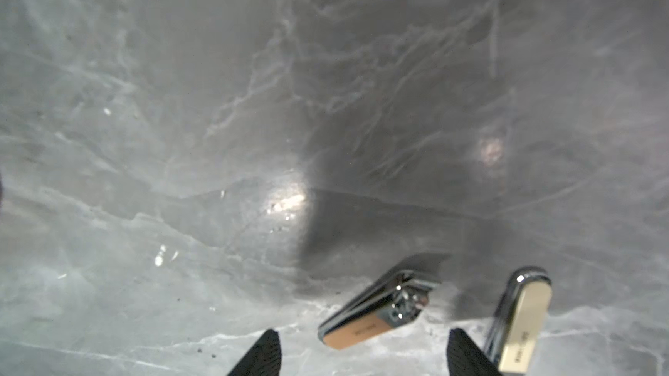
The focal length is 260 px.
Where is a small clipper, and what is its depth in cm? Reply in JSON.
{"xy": [392, 301], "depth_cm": 10.0}
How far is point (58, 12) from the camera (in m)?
0.067
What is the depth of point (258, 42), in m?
0.066
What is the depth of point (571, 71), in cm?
6.3
